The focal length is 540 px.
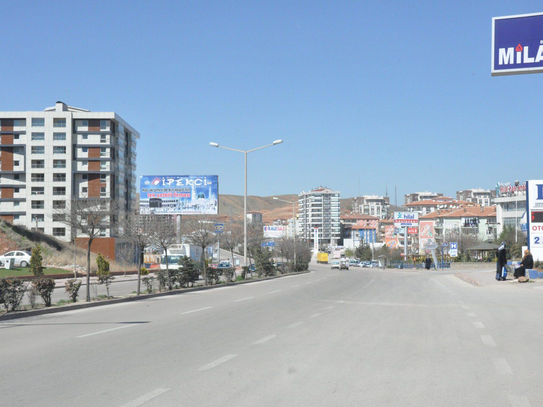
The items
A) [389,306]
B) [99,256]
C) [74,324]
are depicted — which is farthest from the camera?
[99,256]

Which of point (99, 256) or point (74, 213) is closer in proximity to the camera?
point (74, 213)

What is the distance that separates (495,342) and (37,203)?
7809 cm

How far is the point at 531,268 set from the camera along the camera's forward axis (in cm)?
2794

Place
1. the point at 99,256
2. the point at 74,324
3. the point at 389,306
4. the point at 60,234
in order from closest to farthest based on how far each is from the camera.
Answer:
the point at 74,324 < the point at 389,306 < the point at 99,256 < the point at 60,234

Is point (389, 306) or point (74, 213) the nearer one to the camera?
point (389, 306)

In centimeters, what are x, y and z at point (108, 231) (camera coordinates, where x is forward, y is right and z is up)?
(7666, -2330, -396)

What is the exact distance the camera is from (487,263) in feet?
215

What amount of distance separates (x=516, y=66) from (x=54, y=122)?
2580 inches

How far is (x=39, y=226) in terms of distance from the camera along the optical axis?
78.1 metres

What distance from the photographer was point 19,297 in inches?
642

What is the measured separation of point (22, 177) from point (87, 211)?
6433 centimetres

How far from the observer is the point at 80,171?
7895cm

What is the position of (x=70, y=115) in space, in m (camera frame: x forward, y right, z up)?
(78.49, -29.42, 12.89)

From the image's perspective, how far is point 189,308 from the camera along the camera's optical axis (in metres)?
17.6

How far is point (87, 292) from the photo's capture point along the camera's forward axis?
2002cm

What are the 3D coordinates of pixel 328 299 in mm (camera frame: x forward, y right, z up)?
(20980, 2220, -3740)

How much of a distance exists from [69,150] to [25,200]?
979cm

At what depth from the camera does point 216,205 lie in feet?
181

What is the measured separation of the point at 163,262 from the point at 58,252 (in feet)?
41.2

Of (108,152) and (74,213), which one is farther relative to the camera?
(108,152)

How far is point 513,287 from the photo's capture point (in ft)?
84.6

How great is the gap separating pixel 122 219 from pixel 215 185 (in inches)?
401
